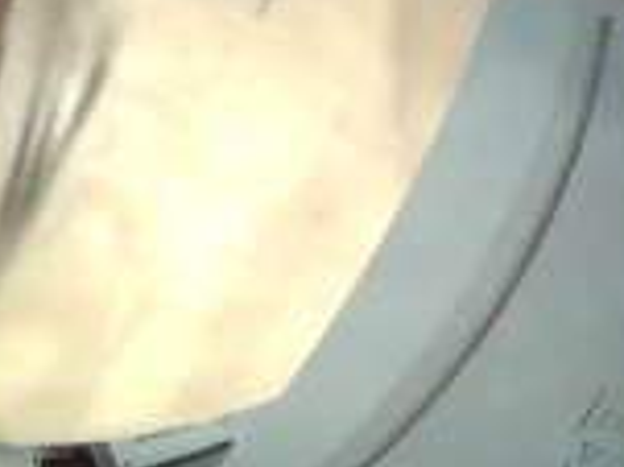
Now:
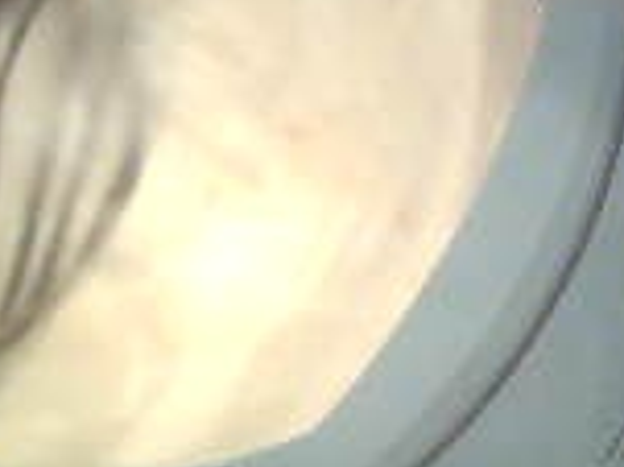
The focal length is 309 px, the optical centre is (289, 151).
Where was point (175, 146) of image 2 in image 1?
[102, 201]
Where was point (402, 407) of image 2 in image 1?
[384, 369]
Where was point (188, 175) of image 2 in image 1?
[115, 217]
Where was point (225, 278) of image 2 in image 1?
[160, 278]
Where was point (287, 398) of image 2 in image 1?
[244, 365]
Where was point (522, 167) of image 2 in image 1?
[490, 139]
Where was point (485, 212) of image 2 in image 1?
[454, 184]
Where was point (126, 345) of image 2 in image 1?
[97, 328]
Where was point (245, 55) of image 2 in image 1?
[139, 134]
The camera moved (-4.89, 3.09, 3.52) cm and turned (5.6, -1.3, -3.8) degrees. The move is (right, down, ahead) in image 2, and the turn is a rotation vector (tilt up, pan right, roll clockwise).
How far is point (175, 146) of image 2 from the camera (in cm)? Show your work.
In image 1: (102, 201)
Lens distortion: too large to triangulate
Estimated depth ≈ 9.0 cm
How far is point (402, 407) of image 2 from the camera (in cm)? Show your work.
In image 1: (384, 369)
Lens distortion: too large to triangulate
Estimated depth ≈ 57.3 cm
